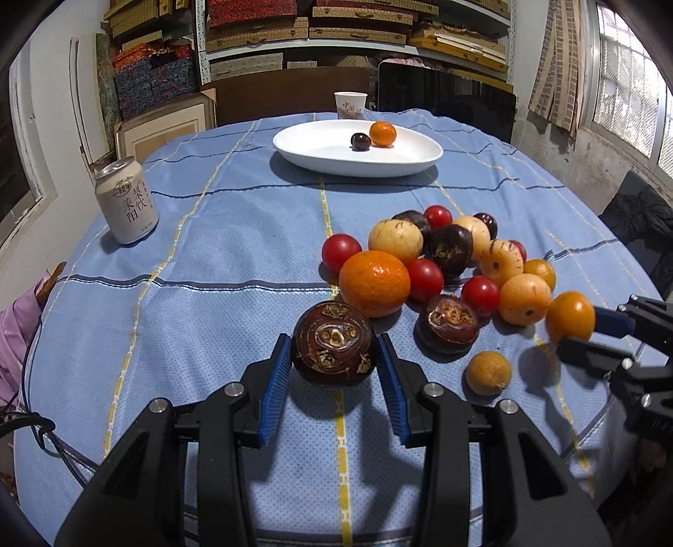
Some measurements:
the dark brown round fruit at pixel (332, 338) width, estimated: 0.037 metres
viewer distance to the paper cup at pixel (349, 101): 0.455 metres
